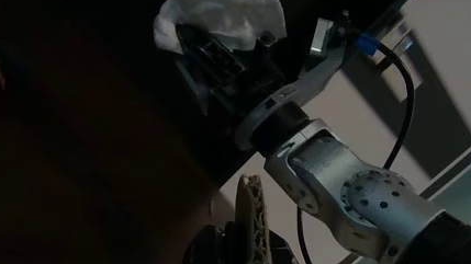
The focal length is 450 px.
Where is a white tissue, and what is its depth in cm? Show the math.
Location: (234, 10)
Edges: (157, 15), (283, 15)
Span in pixels = 283 - 157 = 126 px
True span ~ 10.5 cm
Depth = focal length * true span / span in pixels = 450 * 10.5 / 126 = 37.5 cm
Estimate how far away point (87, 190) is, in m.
0.453
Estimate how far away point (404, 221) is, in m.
0.289
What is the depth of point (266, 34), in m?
0.377
